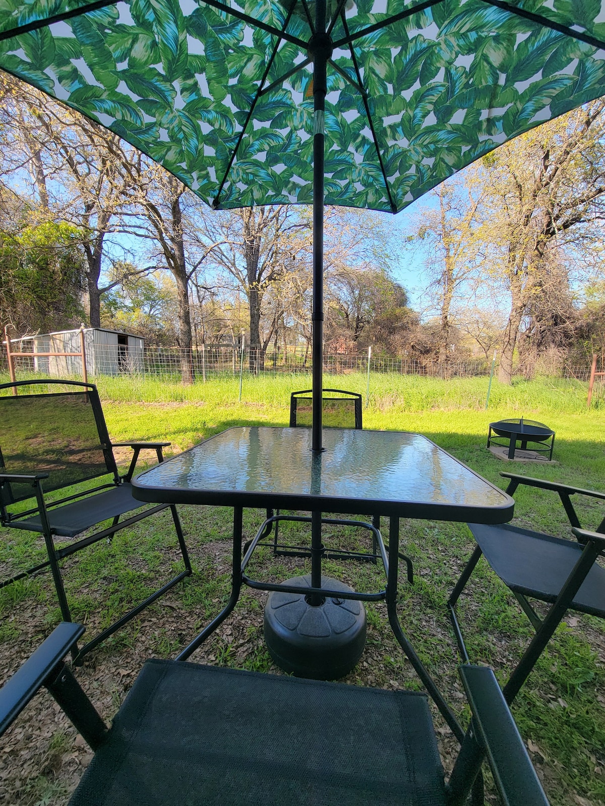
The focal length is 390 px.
Q1. Let me know whether the table leg seen at (404,636) exceeds 5.3 cm in width.
A1. No

